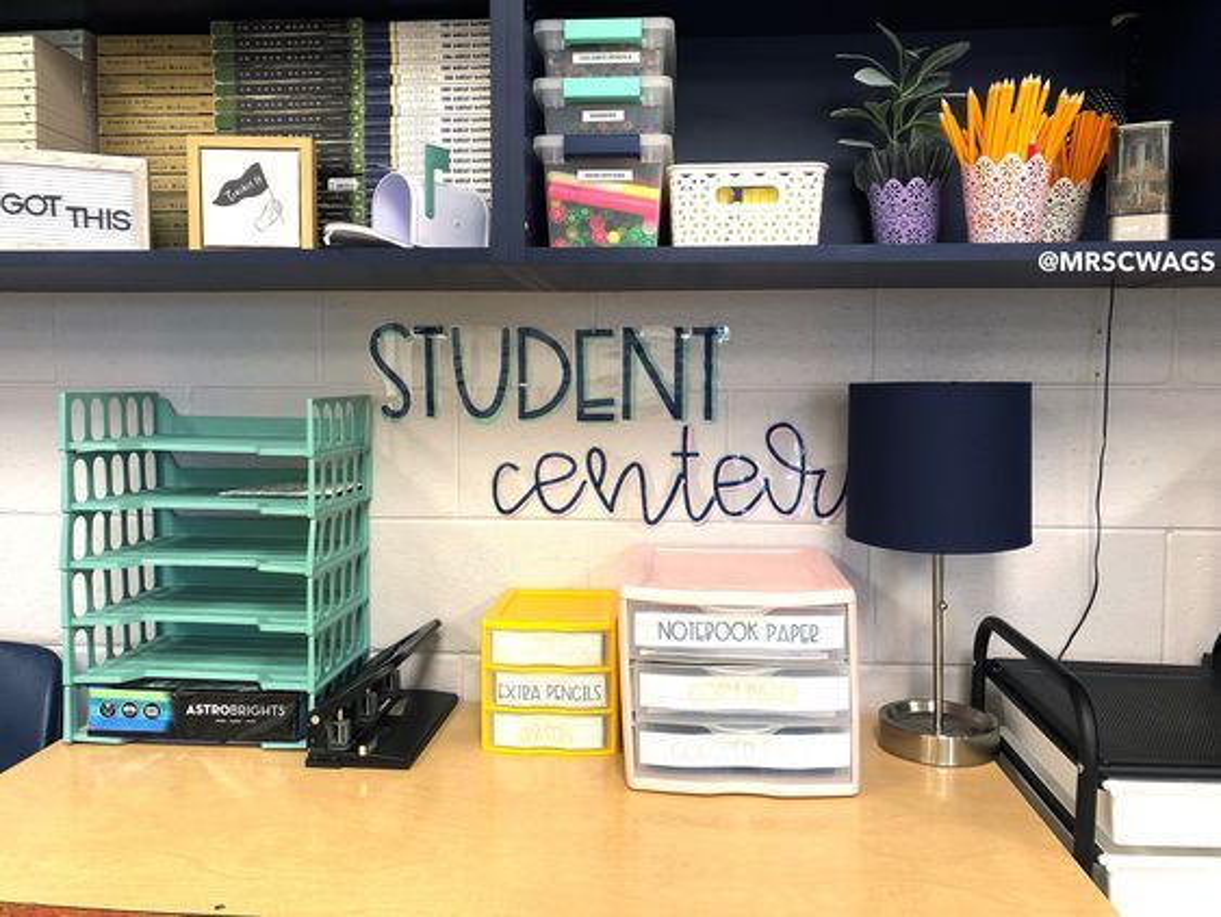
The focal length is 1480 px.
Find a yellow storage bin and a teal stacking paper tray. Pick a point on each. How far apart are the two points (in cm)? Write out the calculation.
Yellow storage bin: pixel (551, 673), depth ~ 178.7 cm
Teal stacking paper tray: pixel (211, 549), depth ~ 188.0 cm
Offset across the image ~ 45.8 cm
Depth offset = 188.0 - 178.7 = 9.3 cm
Total distance = sqrt(offset across the image**2 + depth offset**2) = sqrt(45.8**2 + 9.3**2) = 46.7 cm
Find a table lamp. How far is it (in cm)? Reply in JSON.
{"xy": [940, 512], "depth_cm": 169.4}
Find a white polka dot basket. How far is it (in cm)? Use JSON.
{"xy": [747, 202], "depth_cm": 169.9}
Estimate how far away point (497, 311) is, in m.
1.98
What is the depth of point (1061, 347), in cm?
191.7
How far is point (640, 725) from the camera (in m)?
1.69
